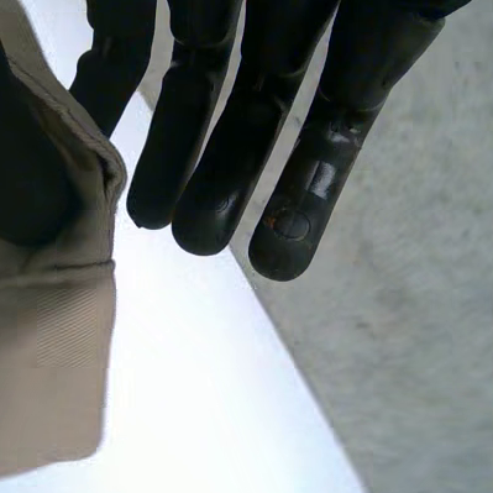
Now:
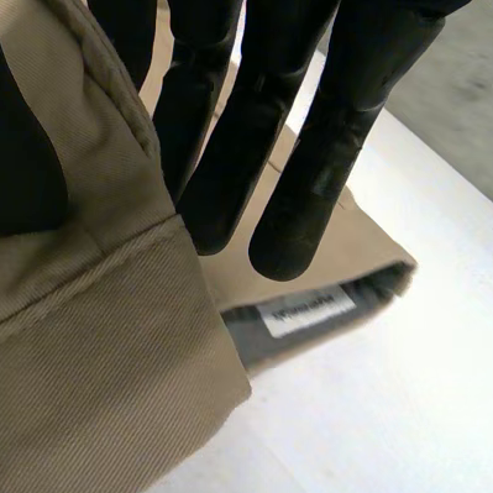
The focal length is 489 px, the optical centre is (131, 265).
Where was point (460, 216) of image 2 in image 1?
[218, 305]
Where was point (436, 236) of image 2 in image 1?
[183, 318]
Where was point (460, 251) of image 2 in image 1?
[199, 334]
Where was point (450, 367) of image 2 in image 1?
[129, 423]
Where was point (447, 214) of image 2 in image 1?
[207, 302]
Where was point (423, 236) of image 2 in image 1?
[170, 317]
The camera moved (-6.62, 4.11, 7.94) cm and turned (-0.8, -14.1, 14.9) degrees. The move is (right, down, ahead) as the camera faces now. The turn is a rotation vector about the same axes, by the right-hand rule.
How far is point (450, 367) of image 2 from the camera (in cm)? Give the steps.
Match in image 1: (129, 423)
Lens distortion: small
With the camera's turn undone = (129, 423) rotated by (0.8, 14.1, -14.9) degrees = (292, 401)
Shift in x = 292 − 450 = -158 px
Pixels from centre = 292 − 131 = 161 px
Depth = (focal length × move right − pixels from centre × move ahead) ÷ shift = (489 × (-6.62) − 161 × 7.94) ÷ (-158) = (-3237.18 − 1278.34) ÷ (-158) = -4515.52 ÷ (-158) = 28.6 cm
